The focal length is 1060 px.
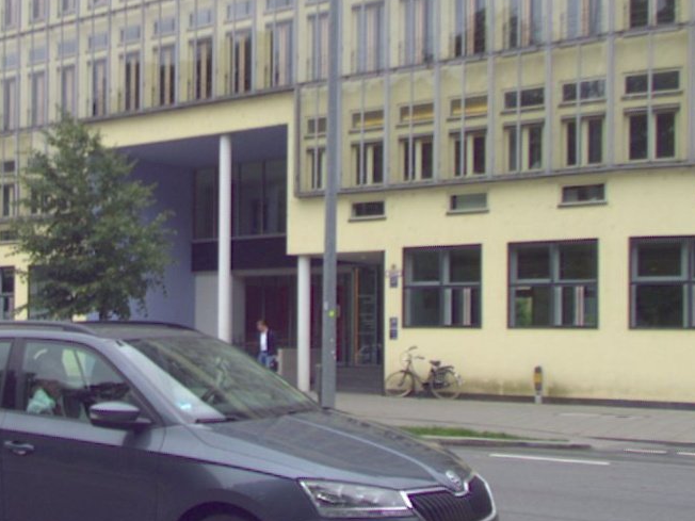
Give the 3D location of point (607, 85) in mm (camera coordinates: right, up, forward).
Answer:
(5543, 3794, 26573)

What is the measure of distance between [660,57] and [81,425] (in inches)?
852

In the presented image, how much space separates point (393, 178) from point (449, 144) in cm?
152

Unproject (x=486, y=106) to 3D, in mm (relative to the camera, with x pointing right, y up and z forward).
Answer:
(2956, 3411, 26192)

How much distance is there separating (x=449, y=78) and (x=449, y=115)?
87cm

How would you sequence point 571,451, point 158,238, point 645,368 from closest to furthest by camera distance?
1. point 571,451
2. point 158,238
3. point 645,368

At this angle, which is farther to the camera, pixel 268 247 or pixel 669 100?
pixel 268 247

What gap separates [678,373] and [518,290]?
376 cm

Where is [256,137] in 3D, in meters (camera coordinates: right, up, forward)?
(-2.60, 3.39, 30.70)

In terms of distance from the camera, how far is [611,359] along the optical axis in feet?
81.7

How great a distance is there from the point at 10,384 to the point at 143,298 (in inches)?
553

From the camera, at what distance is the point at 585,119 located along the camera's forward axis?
25.5 metres

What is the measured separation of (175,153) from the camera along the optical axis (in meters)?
32.8

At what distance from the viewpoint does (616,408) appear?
23997mm

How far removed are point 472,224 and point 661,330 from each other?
4556 mm

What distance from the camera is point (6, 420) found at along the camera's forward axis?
5.58 metres

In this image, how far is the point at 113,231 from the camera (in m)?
19.7

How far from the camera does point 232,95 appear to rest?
2918 cm

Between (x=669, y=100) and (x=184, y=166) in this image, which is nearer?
(x=669, y=100)

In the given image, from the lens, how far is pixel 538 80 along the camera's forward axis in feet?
85.2

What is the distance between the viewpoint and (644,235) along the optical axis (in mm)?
25131

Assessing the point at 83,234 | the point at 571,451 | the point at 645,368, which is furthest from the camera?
the point at 645,368

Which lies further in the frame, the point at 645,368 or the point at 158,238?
the point at 645,368
